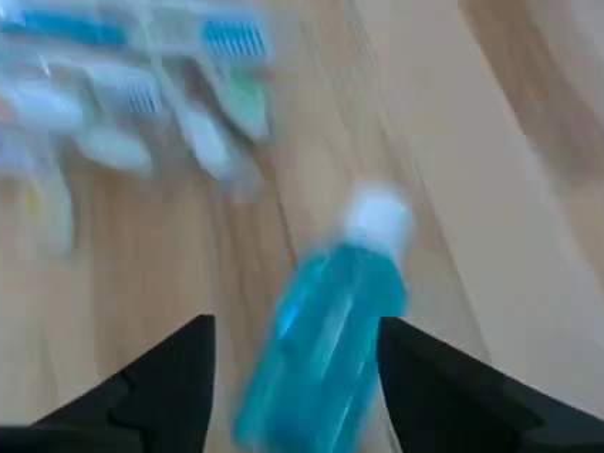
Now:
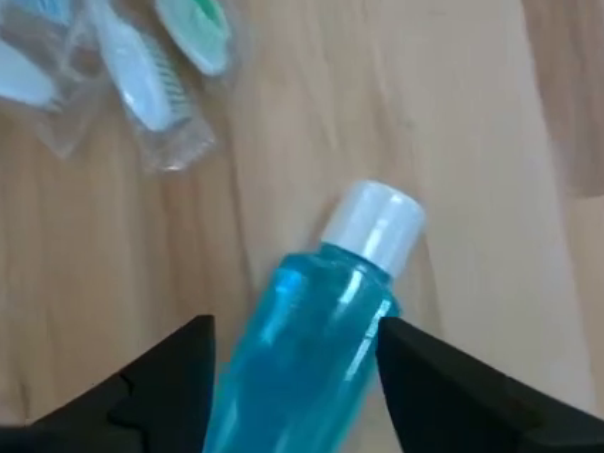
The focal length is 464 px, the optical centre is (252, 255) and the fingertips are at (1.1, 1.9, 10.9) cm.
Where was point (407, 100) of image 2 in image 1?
[407, 134]
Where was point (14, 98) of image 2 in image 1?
[123, 167]
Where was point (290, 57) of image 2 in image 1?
[314, 121]
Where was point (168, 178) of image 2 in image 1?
[231, 208]
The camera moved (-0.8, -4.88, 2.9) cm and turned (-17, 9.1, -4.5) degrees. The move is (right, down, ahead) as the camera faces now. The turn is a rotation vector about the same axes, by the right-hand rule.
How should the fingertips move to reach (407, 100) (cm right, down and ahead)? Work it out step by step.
Match in image 1: (407, 134)
Lens distortion: small
With the camera's turn undone = (407, 134) rotated by (17, -9.1, 4.5) degrees = (358, -10)
Disparity in y = -10 - 100 = -110 px
Pixels from centre = -10 - 255 = -265 px
Depth = (focal length · move down - pixels from centre · move ahead) / disparity = (464 · (-4.88) - (-265) · 2.9) / (-110) = (-2264.32 - (-768.5)) / (-110) = -1495.82 / (-110) = 13.6 cm
Right of the camera = (x - centre x) · depth / focal length = (407 - 252) · 13.6 / 464 = 4.5 cm
Down from the camera = (y - centre y) · depth / focal length = (100 - 255) · 13.6 / 464 = -4.5 cm
Offset = (right, down, depth) - fingertips = (4.5, -4.5, 13.6) - (1.1, 1.9, 10.9) = (3.4, -6.4, 2.7) cm
Between the fingers? no
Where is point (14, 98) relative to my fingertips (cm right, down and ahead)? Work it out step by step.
Match in image 1: (123, 167)
Lens distortion: small
With the camera's turn undone = (123, 167) rotated by (17, -9.1, 4.5) degrees = (33, -16)
Disparity in y = -16 - 98 = -114 px
Pixels from centre = -16 - 255 = -271 px
Depth = (focal length · move down - pixels from centre · move ahead) / disparity = (464 · (-4.88) - (-271) · 2.9) / (-114) = (-2264.32 - (-785.9)) / (-114) = -1478.42 / (-114) = 13.0 cm
Right of the camera = (x - centre x) · depth / focal length = (14 - 252) · 13.0 / 464 = -6.7 cm
Down from the camera = (y - centre y) · depth / focal length = (98 - 255) · 13.0 / 464 = -4.4 cm
Offset = (right, down, depth) - fingertips = (-6.7, -4.4, 13.0) - (1.1, 1.9, 10.9) = (-7.8, -6.3, 2.1) cm
Between the fingers? no
